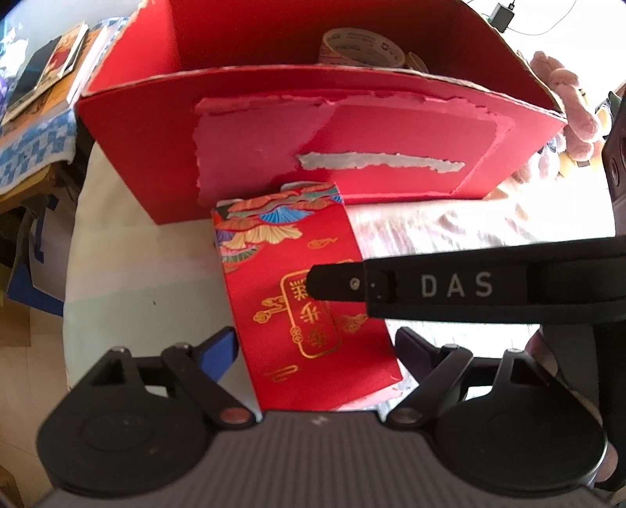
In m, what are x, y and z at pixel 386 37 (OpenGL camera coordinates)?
(0.069, 0.241, -0.244)

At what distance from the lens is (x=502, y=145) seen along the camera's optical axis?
0.538ft

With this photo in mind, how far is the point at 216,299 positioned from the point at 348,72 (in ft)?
0.519

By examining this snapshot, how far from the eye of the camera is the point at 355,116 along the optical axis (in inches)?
5.08

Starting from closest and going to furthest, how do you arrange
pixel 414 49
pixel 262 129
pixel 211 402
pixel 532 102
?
1. pixel 211 402
2. pixel 262 129
3. pixel 532 102
4. pixel 414 49

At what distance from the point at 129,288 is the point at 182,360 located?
13.4 cm

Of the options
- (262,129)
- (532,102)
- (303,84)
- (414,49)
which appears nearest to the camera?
(303,84)

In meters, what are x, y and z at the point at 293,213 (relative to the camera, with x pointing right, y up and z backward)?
(-0.017, 0.026, -0.167)

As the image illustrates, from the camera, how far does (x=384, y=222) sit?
0.739 ft

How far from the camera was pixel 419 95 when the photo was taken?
11.7cm

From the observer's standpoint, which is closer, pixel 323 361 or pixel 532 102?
pixel 323 361

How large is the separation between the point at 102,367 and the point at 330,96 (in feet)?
0.452

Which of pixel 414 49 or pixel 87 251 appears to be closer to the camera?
pixel 87 251

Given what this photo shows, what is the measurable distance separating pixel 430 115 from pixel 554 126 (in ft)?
0.350

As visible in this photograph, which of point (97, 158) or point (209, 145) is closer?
point (209, 145)

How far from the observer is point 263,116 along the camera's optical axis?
0.391 ft

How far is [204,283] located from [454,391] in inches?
6.68

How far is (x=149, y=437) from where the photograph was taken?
46 millimetres

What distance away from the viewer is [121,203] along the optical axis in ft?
0.646

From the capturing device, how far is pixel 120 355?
0.079 m

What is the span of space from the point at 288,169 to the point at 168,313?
0.126 m

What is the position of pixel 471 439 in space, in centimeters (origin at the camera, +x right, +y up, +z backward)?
(3.2, -3.9, -4.8)

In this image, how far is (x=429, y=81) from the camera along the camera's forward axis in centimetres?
10.9
